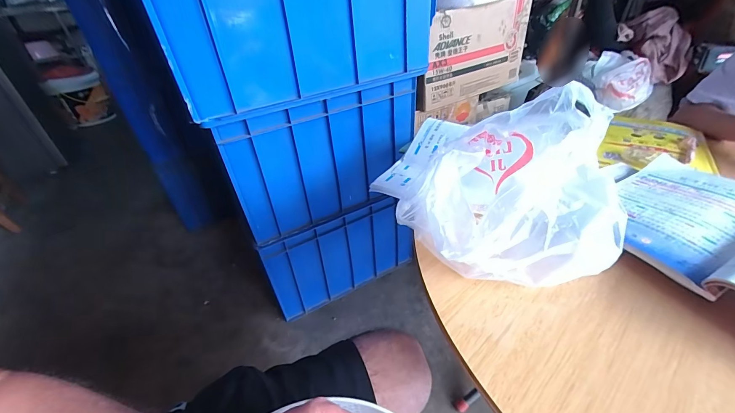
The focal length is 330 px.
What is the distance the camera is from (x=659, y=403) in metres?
0.292

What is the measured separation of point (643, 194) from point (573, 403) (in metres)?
0.374

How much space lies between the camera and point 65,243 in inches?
54.79

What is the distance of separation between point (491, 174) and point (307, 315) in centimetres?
71.6

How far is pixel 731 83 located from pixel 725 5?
2.806 feet

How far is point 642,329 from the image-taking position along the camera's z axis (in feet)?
1.163

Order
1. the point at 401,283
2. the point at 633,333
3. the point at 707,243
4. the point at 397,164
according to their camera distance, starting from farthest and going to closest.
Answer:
the point at 401,283, the point at 397,164, the point at 707,243, the point at 633,333

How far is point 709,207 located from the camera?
45.8cm

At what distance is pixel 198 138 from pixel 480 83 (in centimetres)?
91.3

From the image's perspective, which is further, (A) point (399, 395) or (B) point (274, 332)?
(B) point (274, 332)

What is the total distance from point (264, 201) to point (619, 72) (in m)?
1.458

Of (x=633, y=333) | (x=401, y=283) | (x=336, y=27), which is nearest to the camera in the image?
(x=633, y=333)

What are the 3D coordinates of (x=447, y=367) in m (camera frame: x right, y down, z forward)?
(0.207, 0.419, 0.849)

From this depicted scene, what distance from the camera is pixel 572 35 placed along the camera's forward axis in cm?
164.6

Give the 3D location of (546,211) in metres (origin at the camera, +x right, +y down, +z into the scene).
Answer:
(0.198, 0.006, 0.362)

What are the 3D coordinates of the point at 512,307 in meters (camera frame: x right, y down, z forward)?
(0.168, 0.118, 0.380)

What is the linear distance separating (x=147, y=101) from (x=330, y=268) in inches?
31.07

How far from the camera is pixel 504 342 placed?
0.344 m

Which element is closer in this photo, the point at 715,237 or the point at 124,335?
the point at 715,237

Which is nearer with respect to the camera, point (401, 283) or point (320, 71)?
point (401, 283)

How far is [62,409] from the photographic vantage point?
0.264 m

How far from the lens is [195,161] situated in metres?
1.167

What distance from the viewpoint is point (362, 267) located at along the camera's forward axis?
3.432 feet
